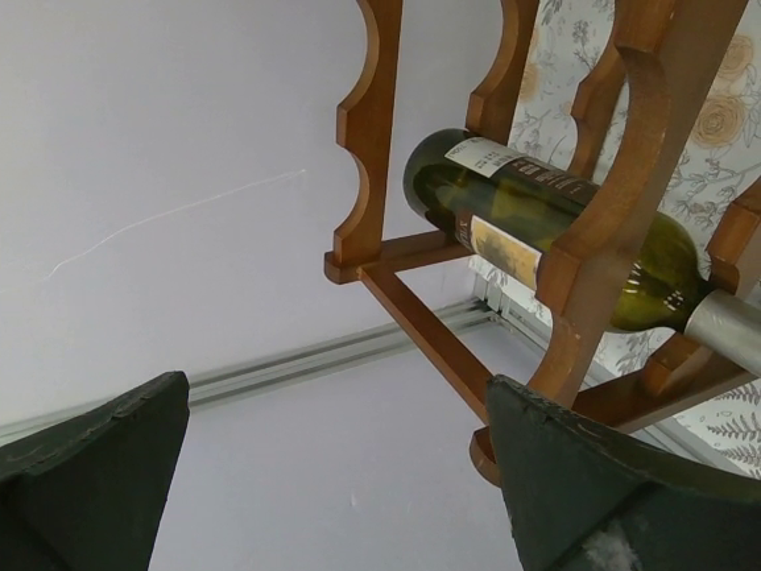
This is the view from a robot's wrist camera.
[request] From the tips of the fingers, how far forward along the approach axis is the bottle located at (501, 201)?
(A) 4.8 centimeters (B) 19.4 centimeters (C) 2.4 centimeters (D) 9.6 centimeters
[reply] (B) 19.4 centimeters
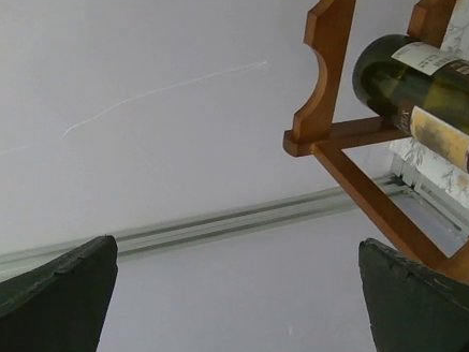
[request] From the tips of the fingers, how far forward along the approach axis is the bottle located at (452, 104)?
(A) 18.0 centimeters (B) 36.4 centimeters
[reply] (A) 18.0 centimeters
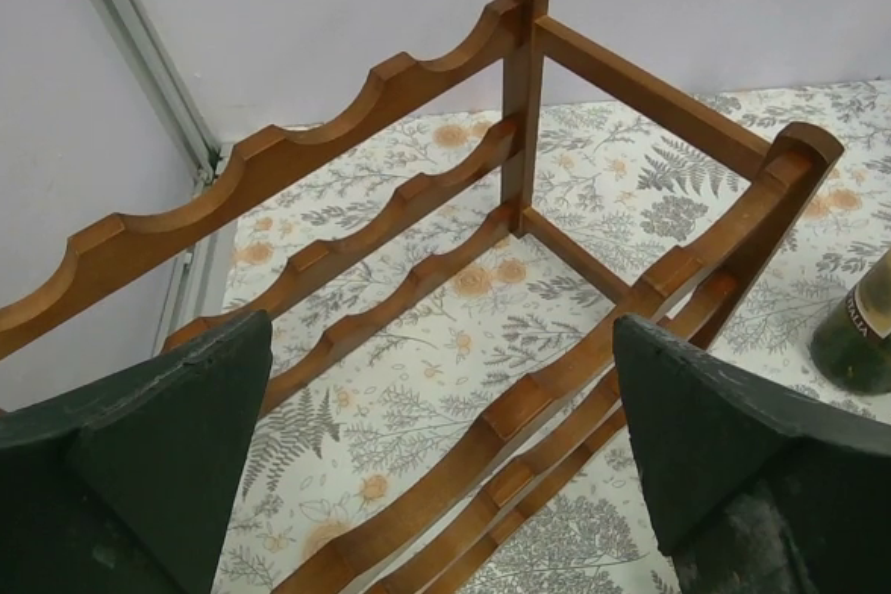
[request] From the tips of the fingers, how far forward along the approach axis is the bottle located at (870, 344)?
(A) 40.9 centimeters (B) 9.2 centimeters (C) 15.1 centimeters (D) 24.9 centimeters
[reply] (C) 15.1 centimeters
